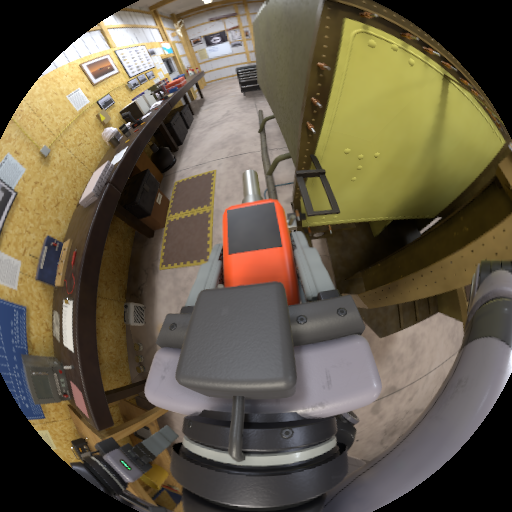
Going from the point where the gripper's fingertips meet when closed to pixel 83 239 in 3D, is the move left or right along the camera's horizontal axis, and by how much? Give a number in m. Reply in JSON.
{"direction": "left", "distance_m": 1.066}

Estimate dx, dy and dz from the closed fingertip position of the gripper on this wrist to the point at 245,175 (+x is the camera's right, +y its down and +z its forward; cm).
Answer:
(-1.5, -8.3, 1.4)

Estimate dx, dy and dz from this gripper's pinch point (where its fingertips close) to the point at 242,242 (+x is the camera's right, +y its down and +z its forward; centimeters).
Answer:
(-1.3, -0.5, -3.3)

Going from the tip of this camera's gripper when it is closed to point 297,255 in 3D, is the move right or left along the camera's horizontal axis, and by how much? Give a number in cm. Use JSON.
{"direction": "right", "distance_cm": 2.6}

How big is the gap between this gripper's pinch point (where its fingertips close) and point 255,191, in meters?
0.060

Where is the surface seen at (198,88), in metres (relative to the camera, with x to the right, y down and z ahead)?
(-1.663, -4.843, 2.968)

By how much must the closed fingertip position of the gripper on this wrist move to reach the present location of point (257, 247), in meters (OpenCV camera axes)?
(-0.002, -0.001, -0.036)

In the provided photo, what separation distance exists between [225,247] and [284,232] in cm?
4.7

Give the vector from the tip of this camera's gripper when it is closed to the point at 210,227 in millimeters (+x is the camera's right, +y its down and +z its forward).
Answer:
(-444, -271, 1427)

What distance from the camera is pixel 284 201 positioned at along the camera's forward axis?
5.137 feet

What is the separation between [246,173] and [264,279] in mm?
123

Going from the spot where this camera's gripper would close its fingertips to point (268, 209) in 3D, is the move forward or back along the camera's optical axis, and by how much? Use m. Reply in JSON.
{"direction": "back", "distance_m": 0.027}

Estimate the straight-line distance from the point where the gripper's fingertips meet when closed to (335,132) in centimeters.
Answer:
35.3

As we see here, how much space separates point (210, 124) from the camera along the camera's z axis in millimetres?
2425

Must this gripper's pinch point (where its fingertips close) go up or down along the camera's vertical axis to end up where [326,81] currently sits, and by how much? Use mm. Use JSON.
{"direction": "up", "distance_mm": 320}

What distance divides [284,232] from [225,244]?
0.047 metres

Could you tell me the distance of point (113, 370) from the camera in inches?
39.46

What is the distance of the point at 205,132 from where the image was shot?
2.325 meters

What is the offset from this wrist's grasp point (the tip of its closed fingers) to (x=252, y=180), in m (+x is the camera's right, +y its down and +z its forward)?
(-0.007, -0.074, 0.009)

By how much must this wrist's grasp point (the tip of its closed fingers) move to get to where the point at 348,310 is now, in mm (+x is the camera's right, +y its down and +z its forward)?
(36, 29, -96)
